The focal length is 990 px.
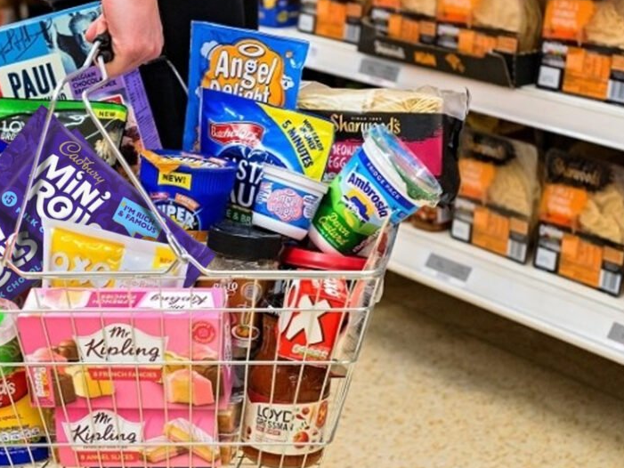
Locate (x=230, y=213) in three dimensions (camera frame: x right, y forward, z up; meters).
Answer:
(-0.09, 1.06, 0.02)

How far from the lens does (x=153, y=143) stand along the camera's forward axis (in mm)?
1141

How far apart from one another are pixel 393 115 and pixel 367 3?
49.8 inches

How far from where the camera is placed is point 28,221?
955mm

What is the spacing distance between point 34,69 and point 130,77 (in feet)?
0.36

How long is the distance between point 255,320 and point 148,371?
0.41ft

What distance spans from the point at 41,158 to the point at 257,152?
0.23m

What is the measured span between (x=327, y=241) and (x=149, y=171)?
198 millimetres

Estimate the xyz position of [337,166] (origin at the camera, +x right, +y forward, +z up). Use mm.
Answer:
(28, 1075, 73)

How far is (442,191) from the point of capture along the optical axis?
1.05m

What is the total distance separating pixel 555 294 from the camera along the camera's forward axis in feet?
6.42

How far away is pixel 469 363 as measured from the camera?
7.12 feet

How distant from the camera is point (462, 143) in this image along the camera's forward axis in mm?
2104

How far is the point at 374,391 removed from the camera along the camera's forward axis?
2.06 metres

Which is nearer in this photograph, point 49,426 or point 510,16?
point 49,426

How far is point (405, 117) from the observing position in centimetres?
104

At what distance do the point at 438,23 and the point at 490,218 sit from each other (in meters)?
0.42

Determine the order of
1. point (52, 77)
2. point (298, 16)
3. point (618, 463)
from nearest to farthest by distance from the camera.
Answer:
point (52, 77) < point (618, 463) < point (298, 16)

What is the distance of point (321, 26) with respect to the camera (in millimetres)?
2320

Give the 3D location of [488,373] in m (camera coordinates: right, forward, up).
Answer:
(0.38, 2.13, -0.30)

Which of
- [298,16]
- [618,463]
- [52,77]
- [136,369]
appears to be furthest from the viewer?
[298,16]

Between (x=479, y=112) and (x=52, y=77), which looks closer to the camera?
(x=52, y=77)

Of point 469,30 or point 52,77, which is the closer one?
point 52,77
